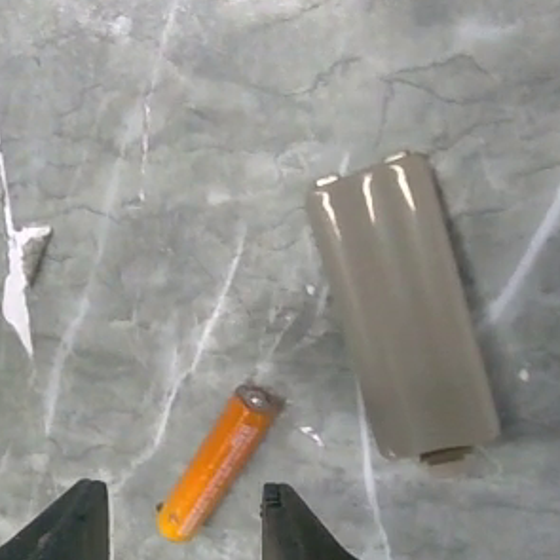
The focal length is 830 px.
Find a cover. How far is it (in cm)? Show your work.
Location: (399, 304)
Endpoints: (363, 169), (453, 461)
Apparent span = sqrt((453 - 363)**2 + (461 - 169)**2) = 306 px
Real span ~ 5.9 cm
Depth = focal length * real span / apparent span = 830 * 5.9 / 306 = 16.0 cm
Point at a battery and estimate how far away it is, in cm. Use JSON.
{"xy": [217, 462], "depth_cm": 18.5}
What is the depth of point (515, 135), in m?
0.143
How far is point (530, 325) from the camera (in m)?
0.155
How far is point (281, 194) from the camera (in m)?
0.162
